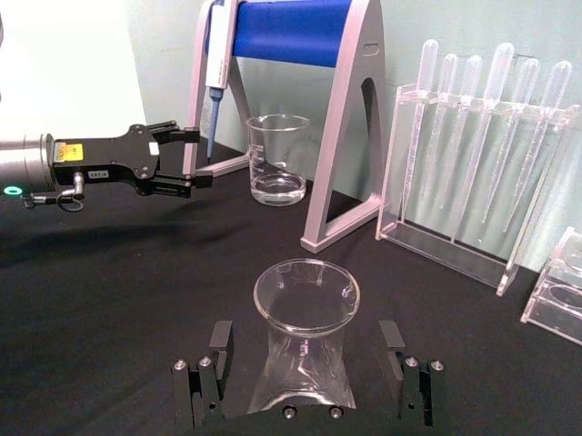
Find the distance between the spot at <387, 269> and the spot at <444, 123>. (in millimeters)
Roughly 183 mm in a straight line.
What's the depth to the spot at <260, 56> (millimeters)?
That's 460 mm.
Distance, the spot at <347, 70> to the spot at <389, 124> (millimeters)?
My estimate is 124 mm.
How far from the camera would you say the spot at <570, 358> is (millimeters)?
I'd say 297 mm.
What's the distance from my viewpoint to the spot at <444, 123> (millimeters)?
About 415 mm.
